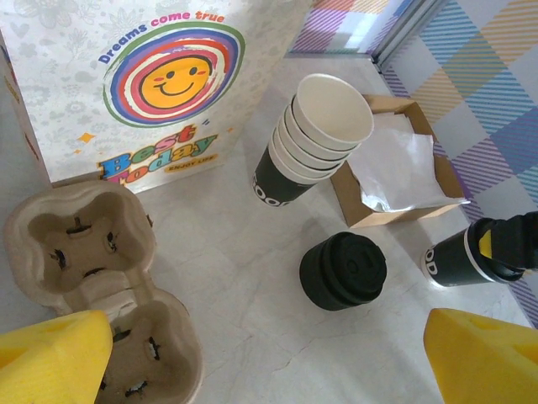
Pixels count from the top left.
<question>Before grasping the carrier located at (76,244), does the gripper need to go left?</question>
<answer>yep</answer>
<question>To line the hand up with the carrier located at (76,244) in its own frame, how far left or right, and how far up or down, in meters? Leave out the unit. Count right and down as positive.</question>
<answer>[-0.181, 0.102]</answer>
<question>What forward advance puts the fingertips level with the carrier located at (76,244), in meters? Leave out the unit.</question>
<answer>0.198</answer>
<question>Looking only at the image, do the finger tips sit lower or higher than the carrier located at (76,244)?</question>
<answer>lower</answer>
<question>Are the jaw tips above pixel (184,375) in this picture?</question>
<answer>yep</answer>
